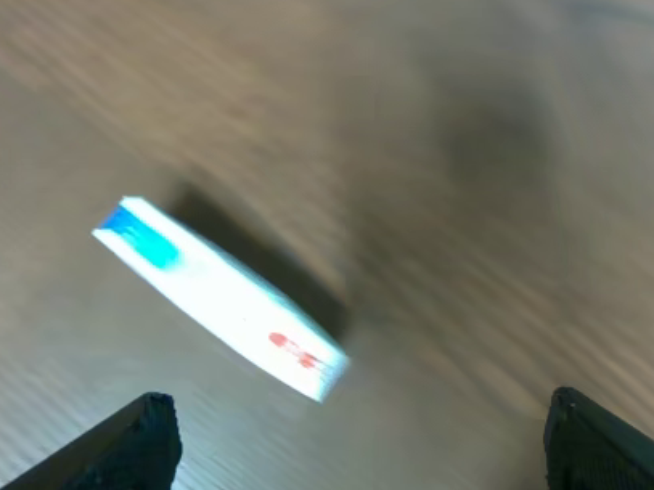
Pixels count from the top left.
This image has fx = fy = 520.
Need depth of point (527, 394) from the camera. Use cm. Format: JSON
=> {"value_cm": 28.8}
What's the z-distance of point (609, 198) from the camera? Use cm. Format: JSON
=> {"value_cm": 31.6}
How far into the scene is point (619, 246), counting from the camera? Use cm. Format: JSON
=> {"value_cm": 31.0}
